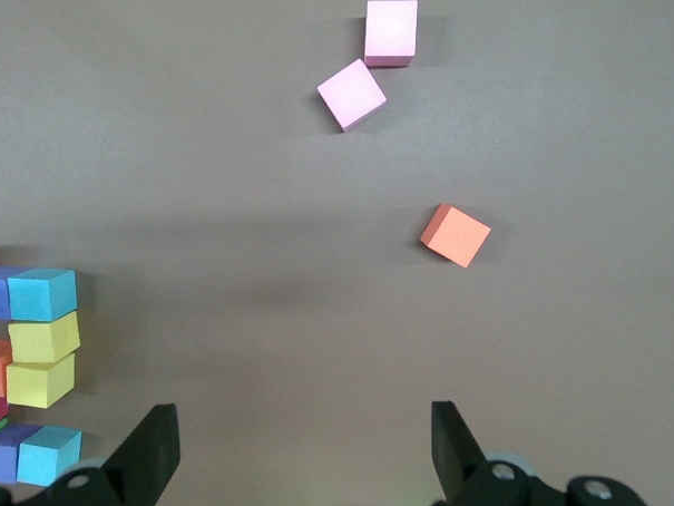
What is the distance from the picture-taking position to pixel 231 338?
0.655 metres

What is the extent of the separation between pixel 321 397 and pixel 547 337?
0.349 m

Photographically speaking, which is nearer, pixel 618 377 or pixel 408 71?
pixel 408 71

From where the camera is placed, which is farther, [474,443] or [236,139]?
[236,139]

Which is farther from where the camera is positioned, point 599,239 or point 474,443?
point 599,239

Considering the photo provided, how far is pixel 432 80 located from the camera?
57.0cm

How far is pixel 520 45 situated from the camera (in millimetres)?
556

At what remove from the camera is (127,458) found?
11.4 centimetres

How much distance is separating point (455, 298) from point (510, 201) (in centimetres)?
15.7

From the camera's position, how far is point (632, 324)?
62.1 cm

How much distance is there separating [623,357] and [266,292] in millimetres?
533

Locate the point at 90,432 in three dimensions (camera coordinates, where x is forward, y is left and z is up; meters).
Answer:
(0.700, 0.404, -0.295)

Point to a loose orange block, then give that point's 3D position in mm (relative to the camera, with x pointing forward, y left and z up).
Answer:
[455,235], at (545, -149, 22)

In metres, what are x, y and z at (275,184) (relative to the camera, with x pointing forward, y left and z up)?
(0.606, 0.086, 0.097)

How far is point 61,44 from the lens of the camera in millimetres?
583

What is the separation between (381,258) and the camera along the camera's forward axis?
2.034ft

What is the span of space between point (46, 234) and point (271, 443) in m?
0.470

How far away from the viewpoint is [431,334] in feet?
2.095
